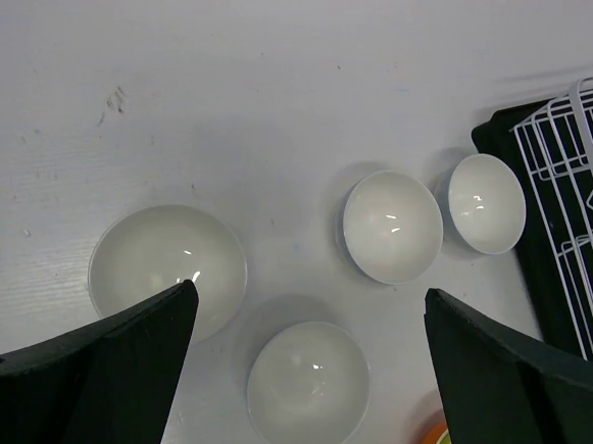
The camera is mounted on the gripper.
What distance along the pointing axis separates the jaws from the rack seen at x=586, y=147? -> 26.7 centimeters
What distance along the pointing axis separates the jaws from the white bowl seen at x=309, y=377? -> 7.4 centimeters
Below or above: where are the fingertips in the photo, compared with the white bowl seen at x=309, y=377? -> above
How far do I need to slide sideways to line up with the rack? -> right: 27.6 centimeters
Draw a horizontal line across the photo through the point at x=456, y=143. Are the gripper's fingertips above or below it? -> below
